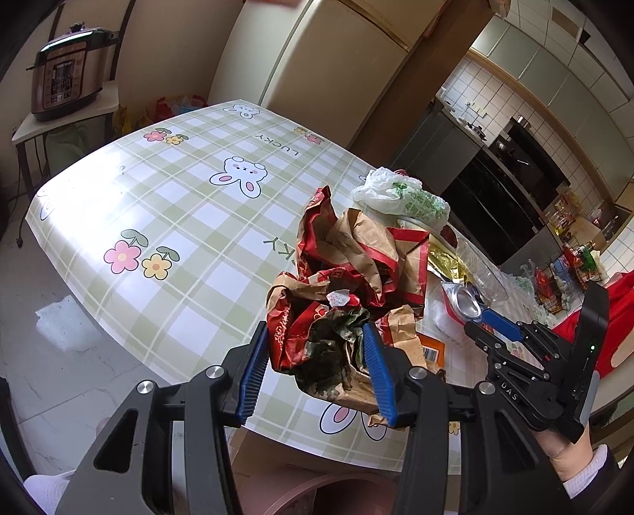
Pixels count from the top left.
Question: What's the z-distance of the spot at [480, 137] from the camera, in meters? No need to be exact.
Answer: 1.73 meters.

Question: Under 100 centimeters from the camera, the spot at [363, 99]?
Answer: Yes.

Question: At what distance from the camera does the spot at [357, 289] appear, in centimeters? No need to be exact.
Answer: 14 centimeters.

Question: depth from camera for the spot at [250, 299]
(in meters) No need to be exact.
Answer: 0.23 meters.

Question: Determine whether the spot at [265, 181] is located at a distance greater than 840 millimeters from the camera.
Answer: No.

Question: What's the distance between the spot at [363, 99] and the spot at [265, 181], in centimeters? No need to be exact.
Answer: 68 centimeters.

